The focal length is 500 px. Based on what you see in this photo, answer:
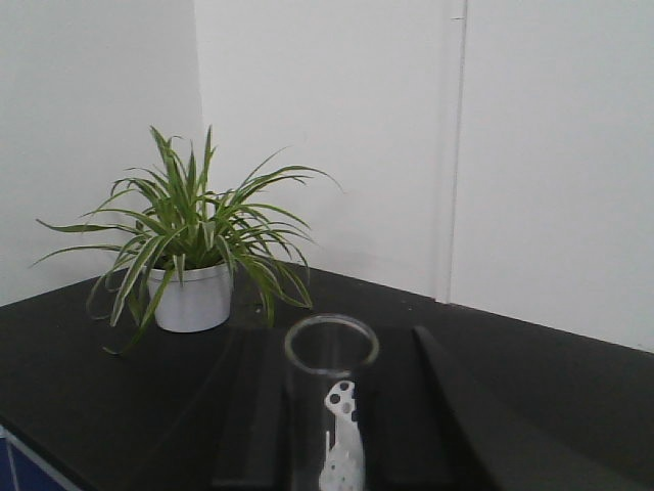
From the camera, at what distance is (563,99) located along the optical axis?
89.9 centimetres

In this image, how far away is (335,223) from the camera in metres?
1.246

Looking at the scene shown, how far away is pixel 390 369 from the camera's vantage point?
96 mm

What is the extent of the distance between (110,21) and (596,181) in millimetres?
1093

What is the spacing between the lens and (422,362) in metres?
0.099

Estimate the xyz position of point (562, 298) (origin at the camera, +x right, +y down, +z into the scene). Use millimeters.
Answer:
(450, 127, 972)

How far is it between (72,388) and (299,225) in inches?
26.34

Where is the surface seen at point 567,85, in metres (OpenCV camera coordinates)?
(0.421, -0.256, 0.890)

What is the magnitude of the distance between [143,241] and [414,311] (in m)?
0.557

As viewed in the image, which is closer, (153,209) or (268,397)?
(268,397)

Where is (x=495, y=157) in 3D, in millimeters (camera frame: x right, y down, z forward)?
(328, -146, 987)

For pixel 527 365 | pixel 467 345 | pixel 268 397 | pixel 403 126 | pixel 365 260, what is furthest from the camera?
pixel 365 260

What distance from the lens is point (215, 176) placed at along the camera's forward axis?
4.795 feet

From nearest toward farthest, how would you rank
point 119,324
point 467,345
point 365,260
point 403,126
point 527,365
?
point 527,365
point 467,345
point 119,324
point 403,126
point 365,260

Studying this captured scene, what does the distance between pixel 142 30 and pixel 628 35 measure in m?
1.052

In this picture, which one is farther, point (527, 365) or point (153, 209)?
point (153, 209)

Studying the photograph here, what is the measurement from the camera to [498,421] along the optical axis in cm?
7.8

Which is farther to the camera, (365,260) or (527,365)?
(365,260)

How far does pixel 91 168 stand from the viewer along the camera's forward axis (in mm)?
1191

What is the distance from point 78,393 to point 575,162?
2.971ft

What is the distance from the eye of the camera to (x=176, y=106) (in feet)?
4.499

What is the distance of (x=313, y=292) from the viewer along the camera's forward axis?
1.161 m

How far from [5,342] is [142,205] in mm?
497
